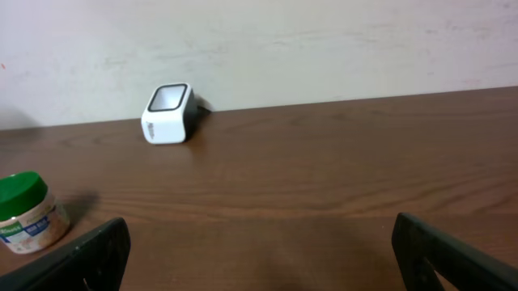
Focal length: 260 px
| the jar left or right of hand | Left |
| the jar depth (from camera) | 30.5 centimeters |
